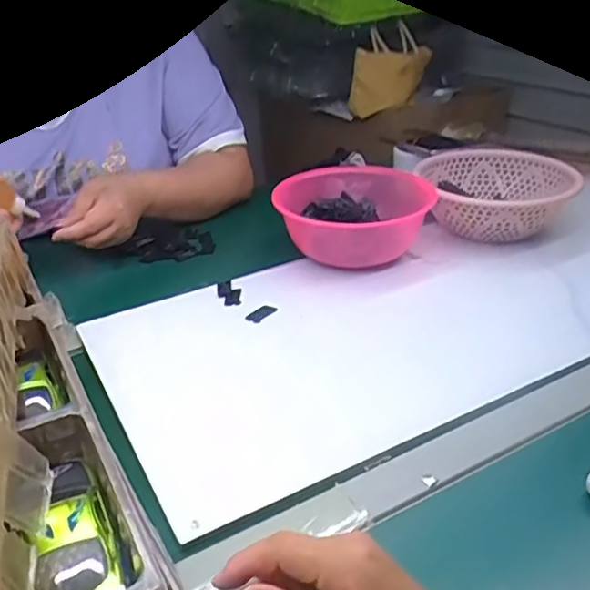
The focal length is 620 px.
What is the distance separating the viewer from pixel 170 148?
94.2cm

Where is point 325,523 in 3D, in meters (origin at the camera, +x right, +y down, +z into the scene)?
(0.021, 0.159, 0.434)

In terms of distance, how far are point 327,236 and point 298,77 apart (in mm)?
855

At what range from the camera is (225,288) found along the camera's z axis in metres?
0.713

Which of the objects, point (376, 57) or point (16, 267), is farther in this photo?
point (376, 57)

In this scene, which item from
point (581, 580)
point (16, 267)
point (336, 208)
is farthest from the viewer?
point (336, 208)

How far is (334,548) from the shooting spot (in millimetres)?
298

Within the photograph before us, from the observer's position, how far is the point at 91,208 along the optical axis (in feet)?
2.422

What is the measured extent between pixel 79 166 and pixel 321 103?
0.727m

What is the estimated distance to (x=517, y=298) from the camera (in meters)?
0.729

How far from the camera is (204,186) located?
90.5 centimetres

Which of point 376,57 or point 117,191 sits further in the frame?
point 376,57

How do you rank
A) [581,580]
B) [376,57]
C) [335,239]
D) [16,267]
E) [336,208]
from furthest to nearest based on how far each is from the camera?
[376,57] > [336,208] > [335,239] > [16,267] > [581,580]

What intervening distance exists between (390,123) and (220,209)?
0.552m

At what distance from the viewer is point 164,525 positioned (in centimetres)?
43.4

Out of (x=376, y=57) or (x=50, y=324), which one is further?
(x=376, y=57)

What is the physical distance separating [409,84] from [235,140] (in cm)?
66.3

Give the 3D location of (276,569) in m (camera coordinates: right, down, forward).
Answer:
(-0.009, 0.133, 0.301)

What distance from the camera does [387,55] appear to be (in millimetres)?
1313

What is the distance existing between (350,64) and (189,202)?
61.9 centimetres

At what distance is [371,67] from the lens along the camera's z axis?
1.323 metres

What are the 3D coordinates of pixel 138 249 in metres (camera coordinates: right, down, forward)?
(-0.205, -0.060, 0.817)

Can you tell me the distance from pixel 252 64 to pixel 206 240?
856mm
